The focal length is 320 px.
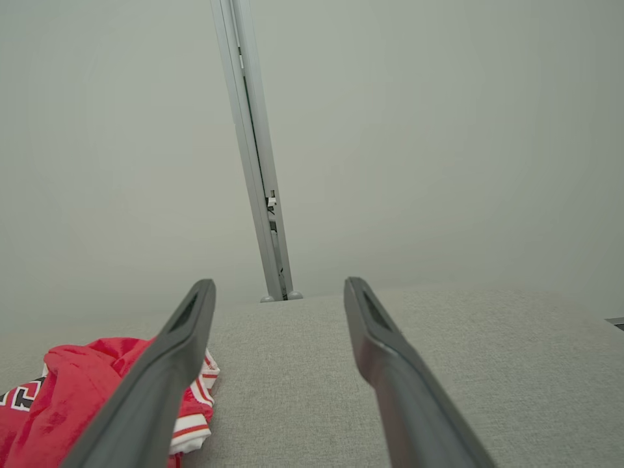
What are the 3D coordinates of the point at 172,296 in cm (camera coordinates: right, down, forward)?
(-36.2, 16.0, 78.8)

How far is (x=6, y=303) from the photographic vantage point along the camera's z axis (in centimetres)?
76.7

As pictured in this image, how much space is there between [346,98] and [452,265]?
1.503 feet

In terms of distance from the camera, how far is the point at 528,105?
2.339 feet

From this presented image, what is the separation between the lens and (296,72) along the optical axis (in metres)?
0.680

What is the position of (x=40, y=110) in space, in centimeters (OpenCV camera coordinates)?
(-59.8, -27.5, 65.5)

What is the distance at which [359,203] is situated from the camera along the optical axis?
0.760 meters

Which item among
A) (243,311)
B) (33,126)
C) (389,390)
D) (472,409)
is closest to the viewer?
(389,390)

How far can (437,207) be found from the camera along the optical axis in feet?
2.516

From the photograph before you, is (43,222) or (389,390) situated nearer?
(389,390)

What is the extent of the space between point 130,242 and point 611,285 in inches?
46.50

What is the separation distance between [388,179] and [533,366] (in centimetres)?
49.9

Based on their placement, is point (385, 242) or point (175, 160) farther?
point (385, 242)

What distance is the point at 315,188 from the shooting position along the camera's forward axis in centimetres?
74.7

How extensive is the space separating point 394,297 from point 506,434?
0.247 meters

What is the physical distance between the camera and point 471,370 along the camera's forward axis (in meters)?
0.313

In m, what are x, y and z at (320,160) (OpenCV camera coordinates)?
(0.016, -0.162, 0.730)

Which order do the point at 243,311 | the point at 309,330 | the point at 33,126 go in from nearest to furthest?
the point at 309,330, the point at 243,311, the point at 33,126

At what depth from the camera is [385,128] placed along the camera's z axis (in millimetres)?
717

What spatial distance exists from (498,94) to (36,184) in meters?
1.037

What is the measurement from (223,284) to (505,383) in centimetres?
62.9

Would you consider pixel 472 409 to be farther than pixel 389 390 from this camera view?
Yes

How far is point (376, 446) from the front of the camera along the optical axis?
239 mm
